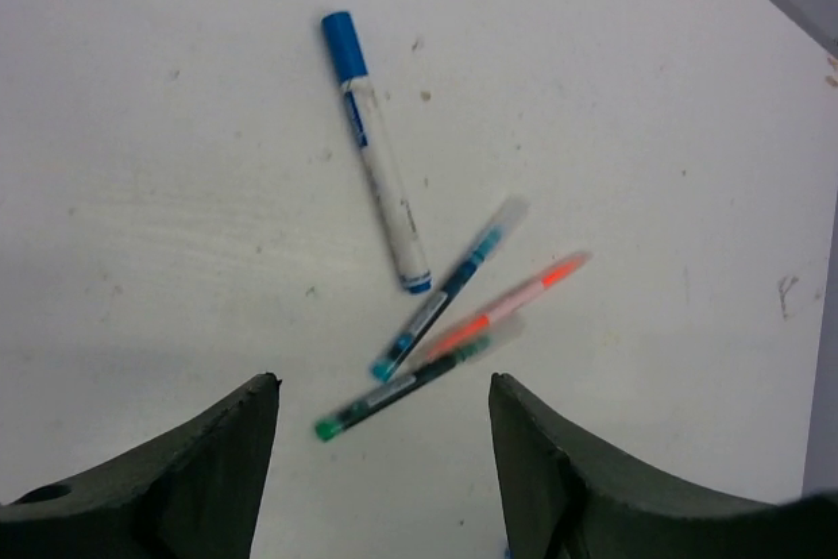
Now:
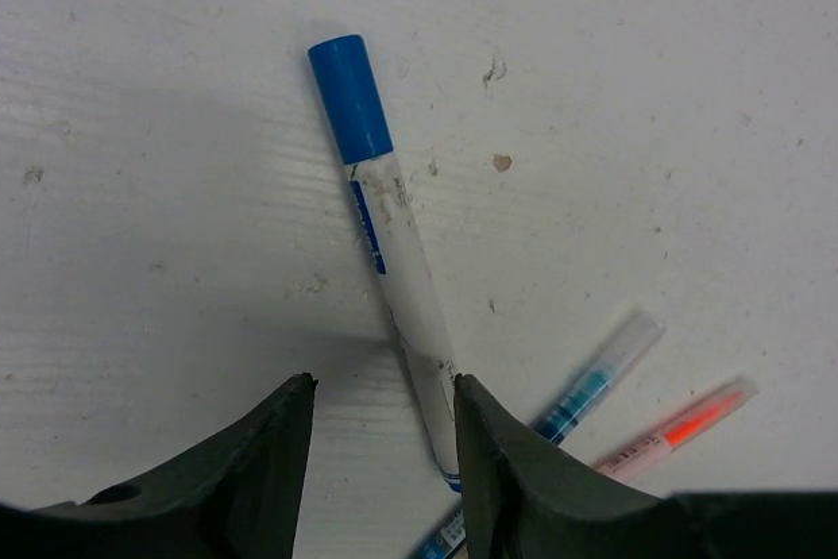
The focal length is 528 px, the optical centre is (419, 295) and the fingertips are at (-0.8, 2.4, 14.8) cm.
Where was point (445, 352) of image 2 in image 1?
[404, 196]
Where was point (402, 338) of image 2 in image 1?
[377, 188]
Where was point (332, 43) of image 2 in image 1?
[334, 15]
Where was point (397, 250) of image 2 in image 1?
[374, 131]
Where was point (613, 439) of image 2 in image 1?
[507, 282]
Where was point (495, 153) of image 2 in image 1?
[421, 90]
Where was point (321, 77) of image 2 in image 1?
[328, 33]
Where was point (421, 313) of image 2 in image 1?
[388, 171]
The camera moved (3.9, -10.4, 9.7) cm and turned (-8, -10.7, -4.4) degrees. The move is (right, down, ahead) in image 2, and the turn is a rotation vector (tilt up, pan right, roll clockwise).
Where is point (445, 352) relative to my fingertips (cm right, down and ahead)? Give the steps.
In image 1: (404, 196)
Lens distortion: small
With the camera's turn undone = (404, 196) rotated by (8, 10.7, 4.4) degrees = (516, 118)
Disparity in y = 118 - 352 = -234 px
Pixels from centre = 118 - 295 = -177 px
Depth = (focal length * move down - pixels from centre * move ahead) / disparity = (528 * (-10.4) - (-177) * 9.7) / (-234) = (-5491.2 - (-1716.9)) / (-234) = -3774.3 / (-234) = 16.1 cm
Right of the camera = (x - centre x) * depth / focal length = (445 - 419) * 16.1 / 528 = 0.8 cm
Down from the camera = (y - centre y) * depth / focal length = (352 - 295) * 16.1 / 528 = 1.7 cm
From the fingertips = (right, down, depth) - fingertips = (0.8, 1.7, 16.1) - (-0.8, 2.4, 14.8) = (1.6, -0.7, 1.3) cm
Would closing now pinch that exact spot? maybe
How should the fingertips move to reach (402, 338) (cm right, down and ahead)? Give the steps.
In image 1: (377, 188)
Lens distortion: small
With the camera's turn undone = (377, 188) rotated by (8, 10.7, 4.4) degrees = (488, 109)
Disparity in y = 109 - 338 = -229 px
Pixels from centre = 109 - 295 = -186 px
Depth = (focal length * move down - pixels from centre * move ahead) / disparity = (528 * (-10.4) - (-186) * 9.7) / (-229) = (-5491.2 - (-1804.2)) / (-229) = -3687 / (-229) = 16.1 cm
Right of the camera = (x - centre x) * depth / focal length = (402 - 419) * 16.1 / 528 = -0.5 cm
Down from the camera = (y - centre y) * depth / focal length = (338 - 295) * 16.1 / 528 = 1.3 cm
From the fingertips = (right, down, depth) - fingertips = (-0.5, 1.3, 16.1) - (-0.8, 2.4, 14.8) = (0.3, -1.1, 1.3) cm
Would closing now pinch that exact spot? no
